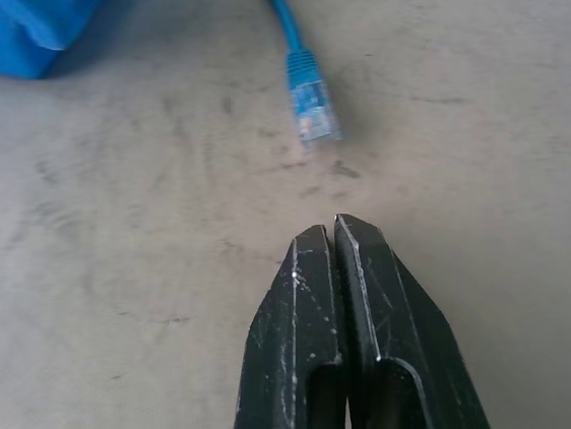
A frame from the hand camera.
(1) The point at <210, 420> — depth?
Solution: Its depth is about 8.8 cm.
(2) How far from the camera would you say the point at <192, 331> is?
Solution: About 9.7 cm.
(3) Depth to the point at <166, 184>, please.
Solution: Somewhere near 11.7 cm.
